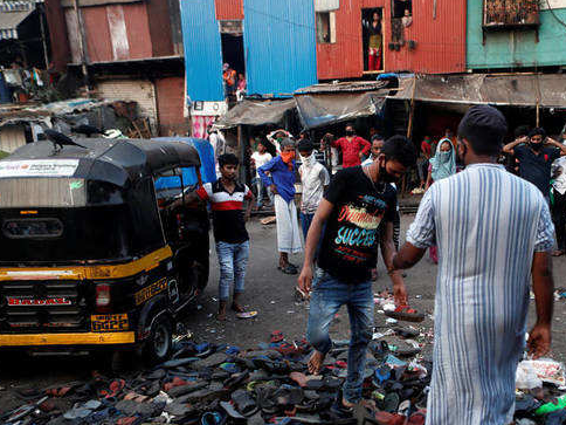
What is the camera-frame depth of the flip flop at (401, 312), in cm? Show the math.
Edges: (383, 310), (424, 315)
Actual span across the view ≈ 30.3 cm
Span in pixels = sqrt((424 - 383)^2 + (315 - 310)^2) = 41 px
Focal length ≈ 560 px
Depth = focal length * actual span / span in pixels = 560 * 30.3 / 41 = 413.9 cm
